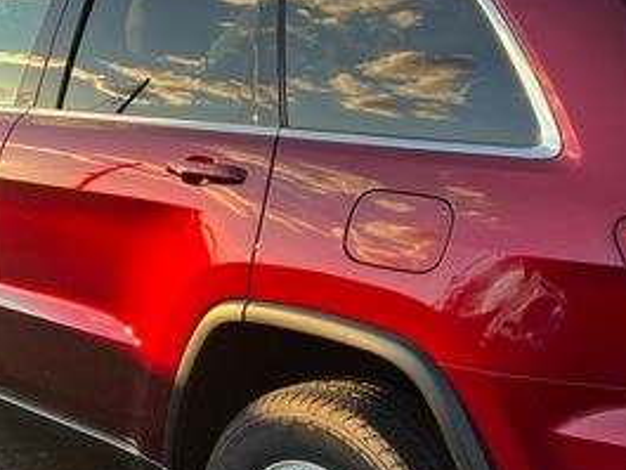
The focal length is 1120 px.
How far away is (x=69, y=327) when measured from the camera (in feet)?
10.1

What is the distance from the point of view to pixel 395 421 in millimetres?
2347

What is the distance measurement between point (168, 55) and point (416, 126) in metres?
0.88

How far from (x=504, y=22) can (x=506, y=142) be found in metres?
0.27

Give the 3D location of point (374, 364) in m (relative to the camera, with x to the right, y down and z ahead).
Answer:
(0.14, 0.29, 2.49)

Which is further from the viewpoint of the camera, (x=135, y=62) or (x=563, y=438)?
(x=135, y=62)

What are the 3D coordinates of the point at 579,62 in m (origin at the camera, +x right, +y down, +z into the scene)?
(0.52, -0.34, 2.17)

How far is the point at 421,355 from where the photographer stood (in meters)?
2.24

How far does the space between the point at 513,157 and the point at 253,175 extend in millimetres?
654

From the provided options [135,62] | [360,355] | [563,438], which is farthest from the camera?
[135,62]

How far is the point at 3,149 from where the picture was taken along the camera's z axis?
128 inches

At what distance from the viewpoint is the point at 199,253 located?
2.67m

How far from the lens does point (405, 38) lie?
248 centimetres

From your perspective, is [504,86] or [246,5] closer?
[504,86]

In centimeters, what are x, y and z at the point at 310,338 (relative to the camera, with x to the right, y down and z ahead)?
(-1, 24, 257)

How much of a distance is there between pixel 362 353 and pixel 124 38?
1209 mm

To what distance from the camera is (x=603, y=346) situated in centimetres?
203

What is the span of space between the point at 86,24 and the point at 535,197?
1640 mm

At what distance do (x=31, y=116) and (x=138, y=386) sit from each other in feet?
2.90

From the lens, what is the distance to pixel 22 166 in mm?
3171

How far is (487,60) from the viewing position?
233cm

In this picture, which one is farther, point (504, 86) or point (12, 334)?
point (12, 334)

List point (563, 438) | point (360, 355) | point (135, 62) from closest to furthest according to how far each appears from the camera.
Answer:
point (563, 438) → point (360, 355) → point (135, 62)
